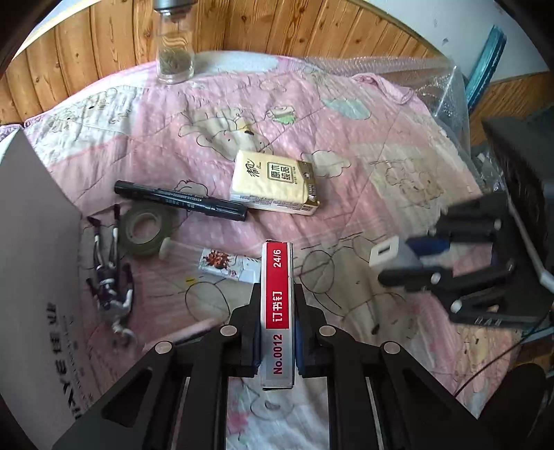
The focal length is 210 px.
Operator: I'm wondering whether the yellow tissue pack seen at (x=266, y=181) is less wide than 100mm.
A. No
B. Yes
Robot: B.
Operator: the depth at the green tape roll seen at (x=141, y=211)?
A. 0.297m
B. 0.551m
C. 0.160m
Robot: C.
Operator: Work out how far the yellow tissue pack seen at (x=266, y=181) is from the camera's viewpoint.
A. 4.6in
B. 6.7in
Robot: B.
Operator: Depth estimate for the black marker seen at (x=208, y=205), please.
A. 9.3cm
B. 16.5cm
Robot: B.
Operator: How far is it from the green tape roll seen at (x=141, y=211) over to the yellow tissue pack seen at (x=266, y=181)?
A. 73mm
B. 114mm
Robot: B.
